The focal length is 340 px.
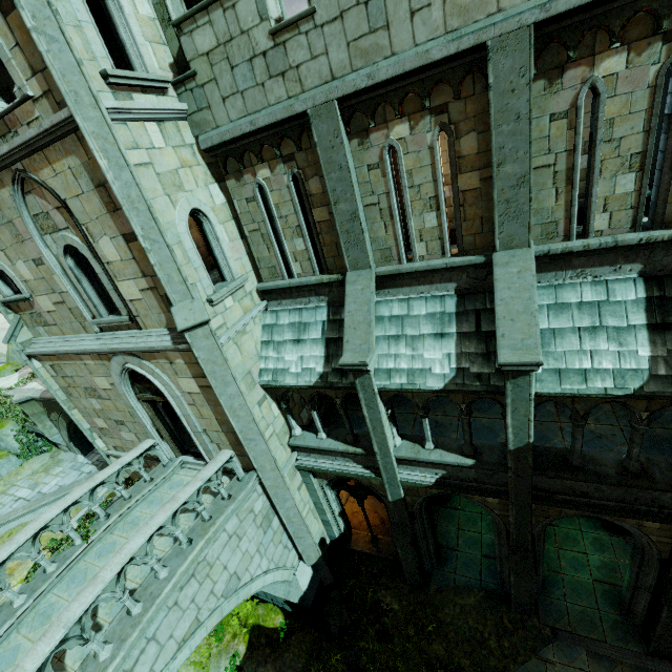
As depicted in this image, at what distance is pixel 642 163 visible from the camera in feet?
17.9

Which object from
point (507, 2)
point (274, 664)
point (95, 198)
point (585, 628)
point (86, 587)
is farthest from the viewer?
point (274, 664)

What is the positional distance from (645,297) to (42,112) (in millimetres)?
11314

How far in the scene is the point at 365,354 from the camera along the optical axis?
293 inches

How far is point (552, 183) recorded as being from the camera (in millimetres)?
5992

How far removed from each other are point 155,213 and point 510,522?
10895 mm

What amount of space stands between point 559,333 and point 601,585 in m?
9.48

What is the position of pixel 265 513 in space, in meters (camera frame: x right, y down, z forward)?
(-2.08, 5.22, 9.86)

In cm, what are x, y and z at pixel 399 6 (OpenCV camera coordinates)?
(101, -524, 535)

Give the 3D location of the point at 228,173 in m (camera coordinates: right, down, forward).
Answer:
(-2.59, -3.91, 8.09)

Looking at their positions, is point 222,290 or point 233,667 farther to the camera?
point 233,667

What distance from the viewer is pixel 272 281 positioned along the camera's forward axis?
30.3 ft

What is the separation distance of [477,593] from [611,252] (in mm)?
10996

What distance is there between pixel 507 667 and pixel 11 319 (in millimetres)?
17696

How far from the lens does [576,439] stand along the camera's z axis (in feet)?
23.5

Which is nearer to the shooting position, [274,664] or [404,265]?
[404,265]

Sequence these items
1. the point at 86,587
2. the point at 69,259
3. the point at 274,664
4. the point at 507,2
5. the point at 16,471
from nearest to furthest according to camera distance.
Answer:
1. the point at 507,2
2. the point at 86,587
3. the point at 69,259
4. the point at 274,664
5. the point at 16,471

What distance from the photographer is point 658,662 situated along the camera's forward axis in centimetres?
878

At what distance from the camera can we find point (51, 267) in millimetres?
8258

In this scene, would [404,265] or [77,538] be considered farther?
[77,538]

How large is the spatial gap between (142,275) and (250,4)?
18.1ft

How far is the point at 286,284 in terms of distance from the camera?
29.3ft

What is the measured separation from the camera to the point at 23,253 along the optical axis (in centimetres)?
847
